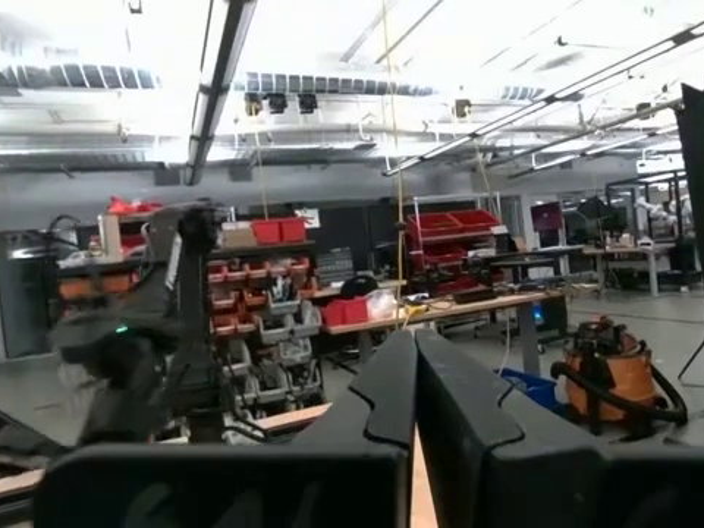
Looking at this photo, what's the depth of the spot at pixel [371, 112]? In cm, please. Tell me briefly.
The spot at pixel [371, 112] appears at a camera distance of 502.8 cm.
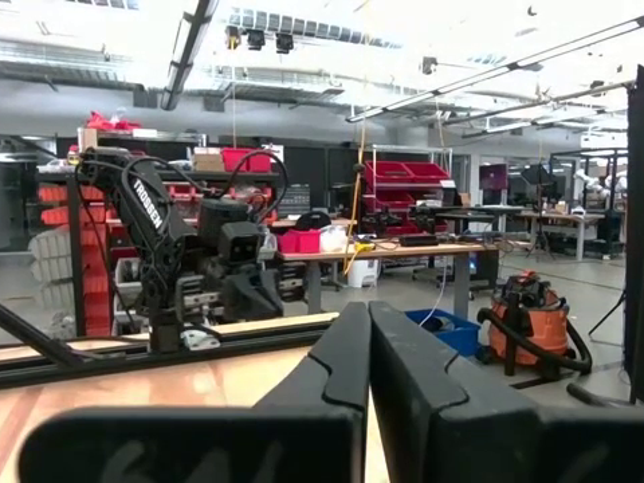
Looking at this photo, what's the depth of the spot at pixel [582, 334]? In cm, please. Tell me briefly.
The spot at pixel [582, 334] appears at a camera distance of 318.5 cm.
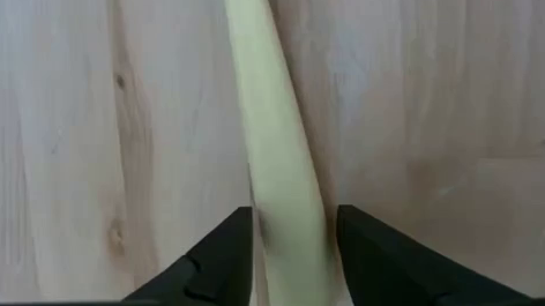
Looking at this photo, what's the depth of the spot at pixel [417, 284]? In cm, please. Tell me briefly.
The spot at pixel [417, 284] appears at a camera distance of 6.4 cm.
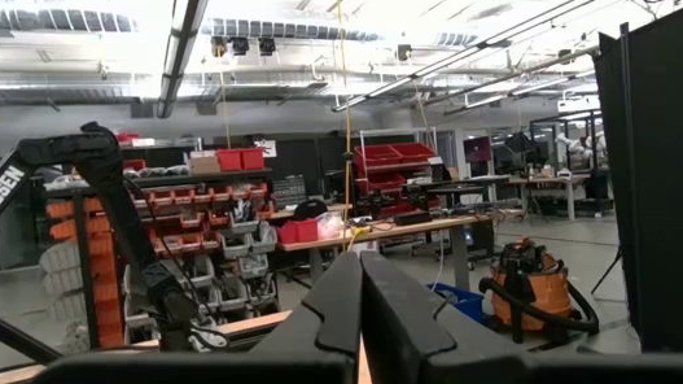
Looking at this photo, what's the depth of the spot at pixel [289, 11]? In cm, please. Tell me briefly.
The spot at pixel [289, 11] appears at a camera distance of 416.0 cm.
